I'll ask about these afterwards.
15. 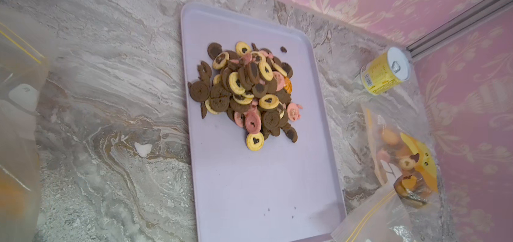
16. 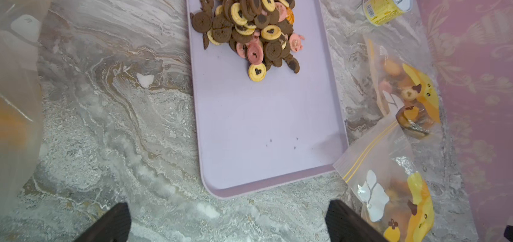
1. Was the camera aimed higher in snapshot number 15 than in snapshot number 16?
yes
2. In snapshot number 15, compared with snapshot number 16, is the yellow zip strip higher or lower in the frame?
lower
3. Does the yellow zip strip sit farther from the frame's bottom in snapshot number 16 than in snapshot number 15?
yes
